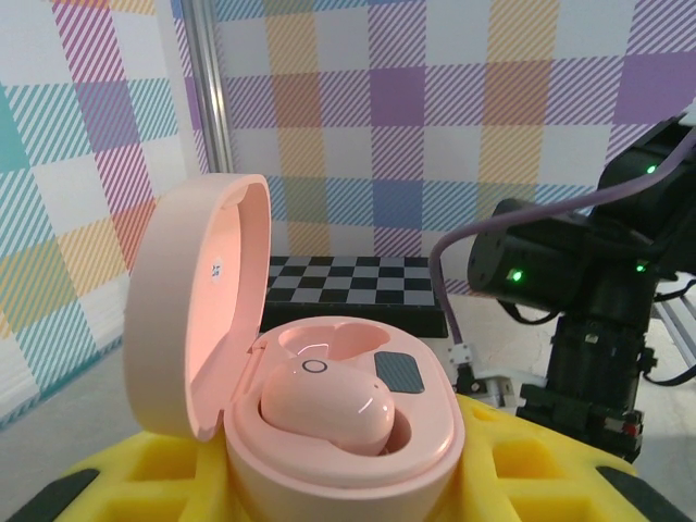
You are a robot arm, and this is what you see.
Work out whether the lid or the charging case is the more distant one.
The charging case, I'd say.
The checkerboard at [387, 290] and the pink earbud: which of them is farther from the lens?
The checkerboard is farther.
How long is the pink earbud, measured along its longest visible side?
I make the pink earbud about 21 millimetres.
